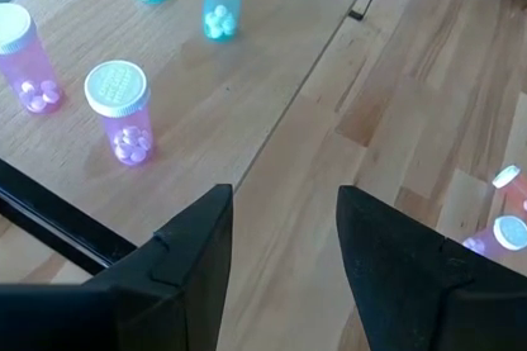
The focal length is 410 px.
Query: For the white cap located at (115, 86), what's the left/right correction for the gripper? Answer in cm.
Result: left by 6.9 cm
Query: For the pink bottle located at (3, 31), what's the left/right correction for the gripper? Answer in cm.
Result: left by 12.3 cm
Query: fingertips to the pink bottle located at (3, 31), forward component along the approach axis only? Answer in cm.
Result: 9.1 cm
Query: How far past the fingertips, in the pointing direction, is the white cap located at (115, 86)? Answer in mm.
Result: 74 mm
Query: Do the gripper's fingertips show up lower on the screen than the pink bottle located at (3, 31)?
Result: yes
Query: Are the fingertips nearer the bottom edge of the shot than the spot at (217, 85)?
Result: yes
